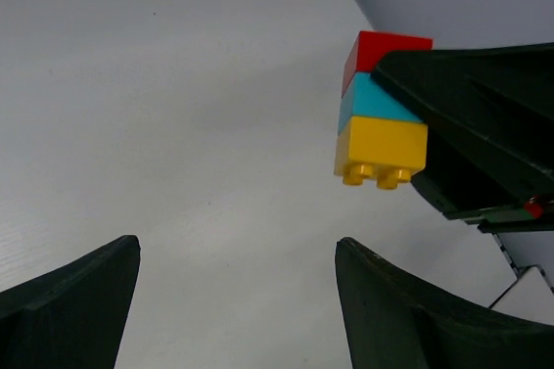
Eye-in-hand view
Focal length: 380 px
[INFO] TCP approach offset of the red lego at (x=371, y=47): 7.1 cm
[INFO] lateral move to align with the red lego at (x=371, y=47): right 5.7 cm
